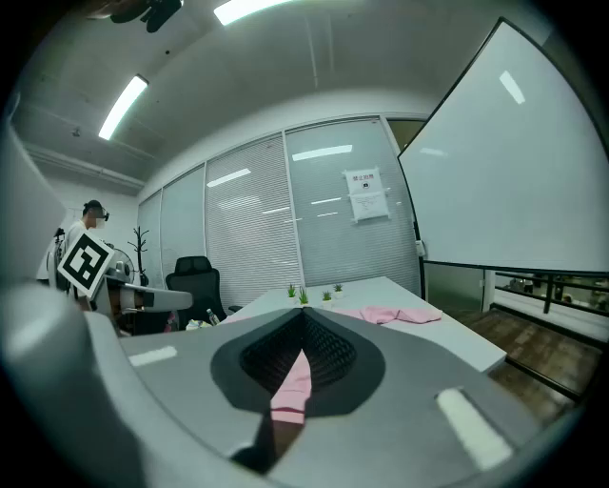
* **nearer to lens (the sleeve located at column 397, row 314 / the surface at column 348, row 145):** the sleeve located at column 397, row 314
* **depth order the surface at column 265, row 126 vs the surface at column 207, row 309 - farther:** the surface at column 265, row 126
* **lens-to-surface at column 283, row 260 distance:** 1.3 m
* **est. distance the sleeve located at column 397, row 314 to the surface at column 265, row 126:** 2.1 m
